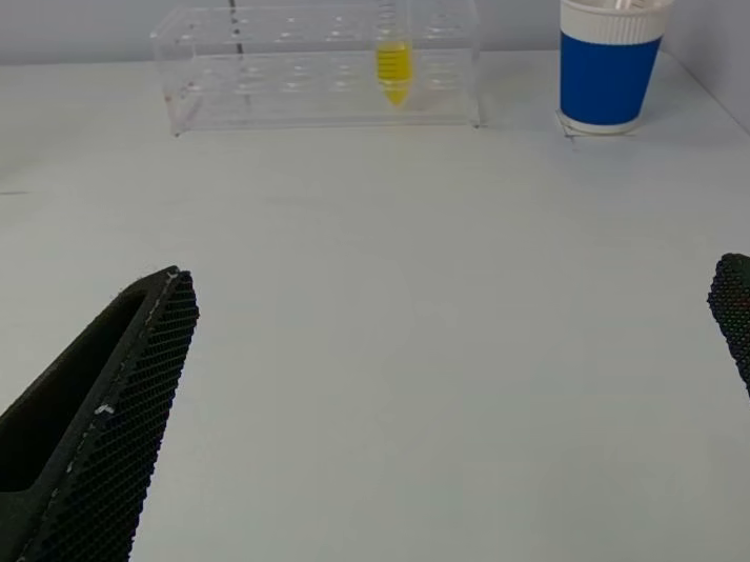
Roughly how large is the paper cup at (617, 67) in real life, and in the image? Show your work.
True span ≈ 8.7 cm
Endpoints: (617, 9), (617, 133)
Span in pixels = 133 − 9 = 124 px
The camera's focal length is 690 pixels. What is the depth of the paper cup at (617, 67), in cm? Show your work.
Distance = focal length × true span ÷ span in pixels = 690 × 8.7 ÷ 124 = 48.4 cm
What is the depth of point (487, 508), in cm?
24.8
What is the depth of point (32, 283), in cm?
37.0
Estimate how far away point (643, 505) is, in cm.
24.7
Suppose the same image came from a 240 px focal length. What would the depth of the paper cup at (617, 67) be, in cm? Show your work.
Distance = focal length × true span ÷ span in pixels = 240 × 8.7 ÷ 124 = 16.8 cm
